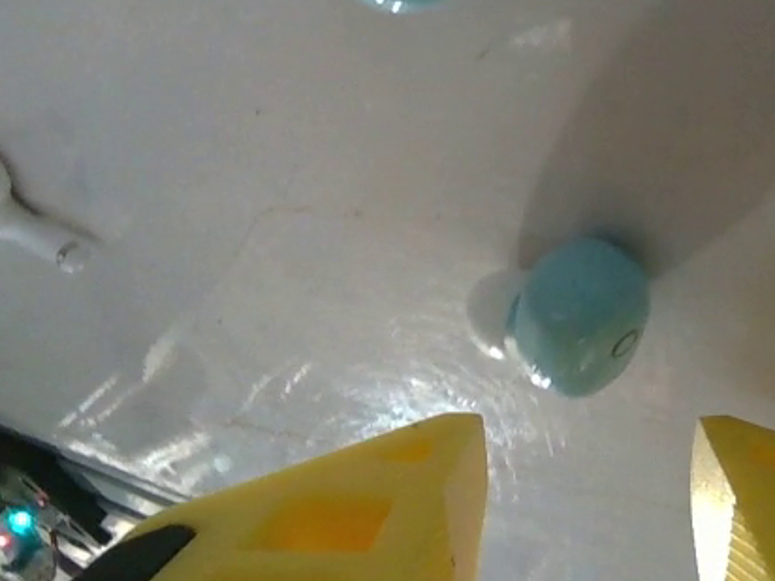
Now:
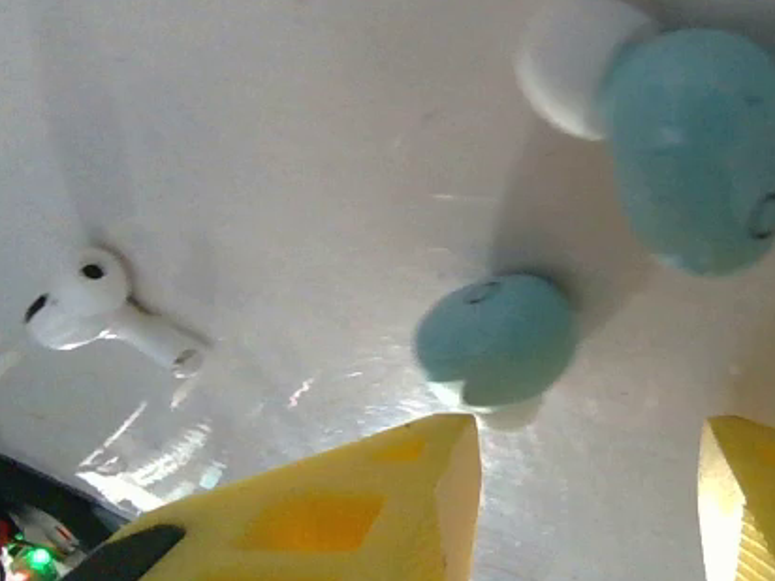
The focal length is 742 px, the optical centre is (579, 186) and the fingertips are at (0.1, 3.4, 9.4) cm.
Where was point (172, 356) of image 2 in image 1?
[55, 248]
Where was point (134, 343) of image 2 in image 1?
[22, 242]
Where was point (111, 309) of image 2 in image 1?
out of view
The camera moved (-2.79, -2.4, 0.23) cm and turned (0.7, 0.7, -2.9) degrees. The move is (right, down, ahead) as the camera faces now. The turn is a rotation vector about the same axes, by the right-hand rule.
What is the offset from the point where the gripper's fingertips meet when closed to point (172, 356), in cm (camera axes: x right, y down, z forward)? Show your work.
Match in image 1: (55, 248)
Lens distortion: small
Without the rotation = (55, 248) rotated by (-0.7, -0.7, 2.9) degrees = (38, 231)
Shift in x = 38 − 172 = -134 px
Pixels from centre = 38 − 579 = -541 px
Depth = (focal length × move right − pixels from centre × move ahead) ÷ shift = (742 × (-2.79) − (-541) × 0.23) ÷ (-134) = (-2070.18 − (-124.43)) ÷ (-134) = -1945.75 ÷ (-134) = 14.5 cm
Right of the camera = (x − centre x) × depth ÷ focal length = (172 − 579) × 14.5 ÷ 742 = -8.0 cm
Down from the camera = (y − centre y) × depth ÷ focal length = (356 − 186) × 14.5 ÷ 742 = 3.3 cm
Offset = (right, down, depth) − fingertips = (-8.0, 3.3, 14.5) − (0.1, 3.4, 9.4) = (-8.1, -0.1, 5.1) cm
Between the fingers? no
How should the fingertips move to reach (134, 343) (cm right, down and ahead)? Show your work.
Match in image 1: (22, 242)
Lens distortion: small
Without the rotation = (22, 242) rotated by (-0.7, -0.7, 2.9) degrees = (5, 223)
Shift in x = 5 − 134 = -129 px
Pixels from centre = 5 − 579 = -574 px
Depth = (focal length × move right − pixels from centre × move ahead) ÷ shift = (742 × (-2.79) − (-574) × 0.23) ÷ (-129) = (-2070.18 − (-132.02)) ÷ (-129) = -1938.16 ÷ (-129) = 15.0 cm
Right of the camera = (x − centre x) × depth ÷ focal length = (134 − 579) × 15.0 ÷ 742 = -9.0 cm
Down from the camera = (y − centre y) × depth ÷ focal length = (343 − 186) × 15.0 ÷ 742 = 3.2 cm
Offset = (right, down, depth) − fingertips = (-9.0, 3.2, 15.0) − (0.1, 3.4, 9.4) = (-9.1, -0.2, 5.6) cm
Between the fingers? no
